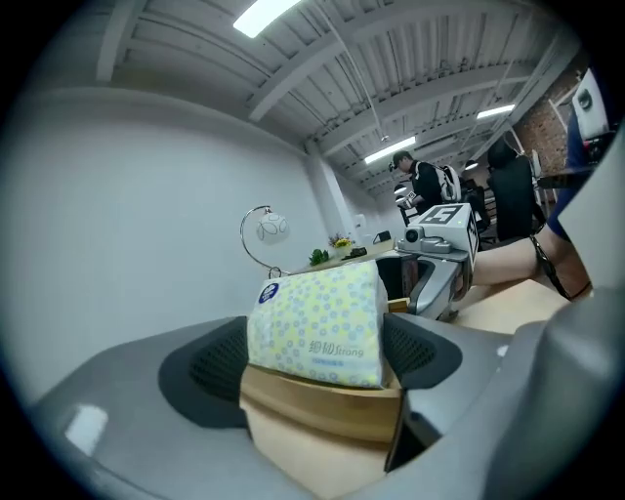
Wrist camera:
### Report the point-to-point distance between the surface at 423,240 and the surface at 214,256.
Approx. 1.246 meters.

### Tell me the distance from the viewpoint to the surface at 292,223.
Approx. 1.847 meters.

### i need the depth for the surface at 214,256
Approx. 1.007 meters.

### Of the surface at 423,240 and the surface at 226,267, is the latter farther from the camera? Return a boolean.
True

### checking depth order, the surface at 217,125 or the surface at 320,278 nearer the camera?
The surface at 320,278.

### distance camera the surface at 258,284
Approx. 1.251 meters.

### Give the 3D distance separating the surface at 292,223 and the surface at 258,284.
Approx. 0.900 meters.

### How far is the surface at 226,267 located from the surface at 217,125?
Approx. 1.560 meters.

